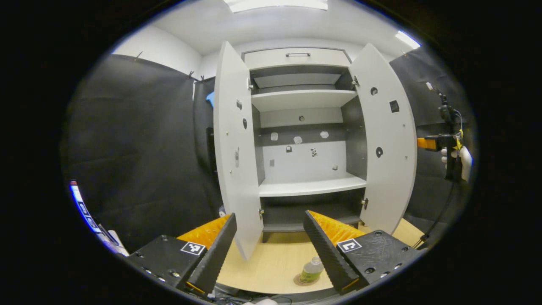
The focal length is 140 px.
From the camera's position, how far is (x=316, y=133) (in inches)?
27.85

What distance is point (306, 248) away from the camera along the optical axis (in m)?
0.459

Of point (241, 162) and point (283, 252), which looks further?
point (283, 252)

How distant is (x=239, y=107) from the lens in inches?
14.16

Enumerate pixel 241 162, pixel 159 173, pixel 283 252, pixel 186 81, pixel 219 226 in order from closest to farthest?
pixel 219 226, pixel 241 162, pixel 283 252, pixel 159 173, pixel 186 81

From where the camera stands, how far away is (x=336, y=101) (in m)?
0.557

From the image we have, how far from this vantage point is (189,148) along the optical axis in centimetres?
88.0

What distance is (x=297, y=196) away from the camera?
2.364 feet

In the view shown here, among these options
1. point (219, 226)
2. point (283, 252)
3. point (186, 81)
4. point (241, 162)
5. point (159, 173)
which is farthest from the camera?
point (186, 81)

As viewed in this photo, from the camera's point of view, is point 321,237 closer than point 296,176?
Yes

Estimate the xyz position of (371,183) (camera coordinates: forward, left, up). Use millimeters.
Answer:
(399, -383, -129)

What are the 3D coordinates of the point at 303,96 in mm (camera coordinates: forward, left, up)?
(520, -143, 277)

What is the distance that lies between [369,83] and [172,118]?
3.619ft

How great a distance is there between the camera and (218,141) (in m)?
0.250

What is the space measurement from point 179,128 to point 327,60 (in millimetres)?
1012

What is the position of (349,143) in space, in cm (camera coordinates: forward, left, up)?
(62.3, -41.5, 5.9)

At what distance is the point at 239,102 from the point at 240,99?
18 millimetres

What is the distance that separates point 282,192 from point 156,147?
786 millimetres

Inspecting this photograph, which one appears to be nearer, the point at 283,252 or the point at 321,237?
the point at 321,237

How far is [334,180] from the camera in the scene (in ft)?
1.905

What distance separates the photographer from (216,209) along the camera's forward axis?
102.7 cm

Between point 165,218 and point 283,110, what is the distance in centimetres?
107.4

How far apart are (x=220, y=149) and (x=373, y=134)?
1.596ft
